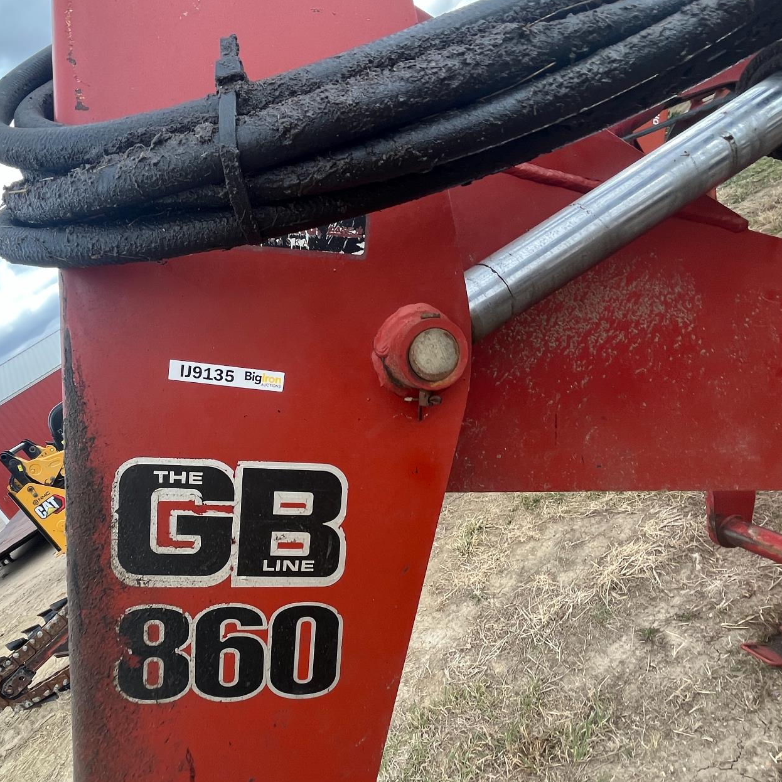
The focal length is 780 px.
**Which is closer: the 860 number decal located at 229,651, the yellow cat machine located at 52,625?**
the 860 number decal

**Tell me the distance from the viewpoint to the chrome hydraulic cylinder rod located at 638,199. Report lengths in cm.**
60.3 cm

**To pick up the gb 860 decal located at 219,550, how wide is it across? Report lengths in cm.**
17.8 cm

